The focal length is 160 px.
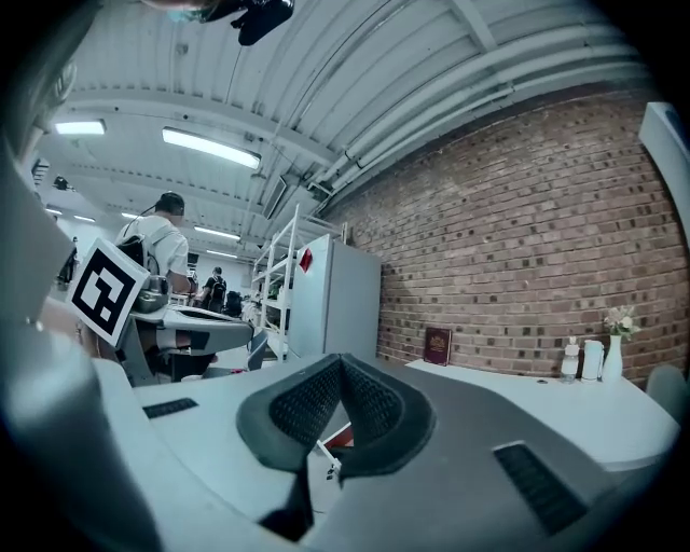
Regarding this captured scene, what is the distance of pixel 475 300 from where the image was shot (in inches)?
30.91

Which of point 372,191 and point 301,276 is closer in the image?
point 301,276

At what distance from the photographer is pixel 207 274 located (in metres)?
4.320

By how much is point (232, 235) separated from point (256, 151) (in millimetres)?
2593

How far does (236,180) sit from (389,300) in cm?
306.5

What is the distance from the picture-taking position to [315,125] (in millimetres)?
1411

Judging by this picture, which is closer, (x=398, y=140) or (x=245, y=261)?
(x=398, y=140)

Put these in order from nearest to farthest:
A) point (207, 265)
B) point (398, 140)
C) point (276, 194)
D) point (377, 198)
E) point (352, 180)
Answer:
point (398, 140), point (377, 198), point (352, 180), point (276, 194), point (207, 265)

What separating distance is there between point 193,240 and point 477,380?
21.143ft

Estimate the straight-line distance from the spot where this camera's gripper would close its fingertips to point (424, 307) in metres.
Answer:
1.120

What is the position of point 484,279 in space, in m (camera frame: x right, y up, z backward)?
(0.827, -0.023, -0.762)

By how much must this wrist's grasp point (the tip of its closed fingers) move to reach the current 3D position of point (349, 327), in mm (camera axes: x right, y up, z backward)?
(62, -302, -980)

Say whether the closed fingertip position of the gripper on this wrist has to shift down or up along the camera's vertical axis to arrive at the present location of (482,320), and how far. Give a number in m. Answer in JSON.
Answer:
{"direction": "down", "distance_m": 0.202}

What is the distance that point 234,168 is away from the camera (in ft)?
6.621

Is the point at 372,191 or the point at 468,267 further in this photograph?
the point at 372,191

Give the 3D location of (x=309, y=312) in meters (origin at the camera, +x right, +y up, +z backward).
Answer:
(-0.215, -0.246, -1.068)

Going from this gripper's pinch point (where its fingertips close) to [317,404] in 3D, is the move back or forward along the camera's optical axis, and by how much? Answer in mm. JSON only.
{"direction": "back", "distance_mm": 28}

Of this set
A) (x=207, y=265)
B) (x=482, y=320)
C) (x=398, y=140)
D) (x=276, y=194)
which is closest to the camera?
(x=482, y=320)

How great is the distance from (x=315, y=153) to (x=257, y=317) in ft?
7.938

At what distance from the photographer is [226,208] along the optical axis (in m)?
3.093

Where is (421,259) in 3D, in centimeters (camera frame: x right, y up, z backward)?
(58.7, 12.2, -112.7)

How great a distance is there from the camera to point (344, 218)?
6.771 feet

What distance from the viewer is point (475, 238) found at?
0.825 m

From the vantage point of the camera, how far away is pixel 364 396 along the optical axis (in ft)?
0.259

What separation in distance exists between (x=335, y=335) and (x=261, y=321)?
1554 mm

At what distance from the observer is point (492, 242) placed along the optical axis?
0.743 m

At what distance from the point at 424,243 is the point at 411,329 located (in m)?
0.645
